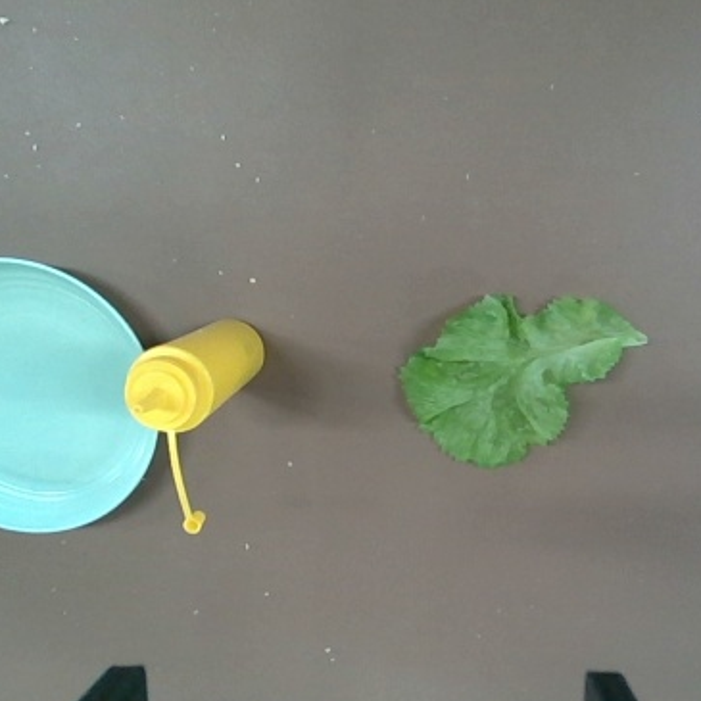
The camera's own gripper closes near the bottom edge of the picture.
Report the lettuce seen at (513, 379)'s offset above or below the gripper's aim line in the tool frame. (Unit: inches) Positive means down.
-2
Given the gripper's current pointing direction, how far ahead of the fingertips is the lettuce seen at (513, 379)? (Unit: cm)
37
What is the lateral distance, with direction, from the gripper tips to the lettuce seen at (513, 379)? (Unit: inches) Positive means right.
3
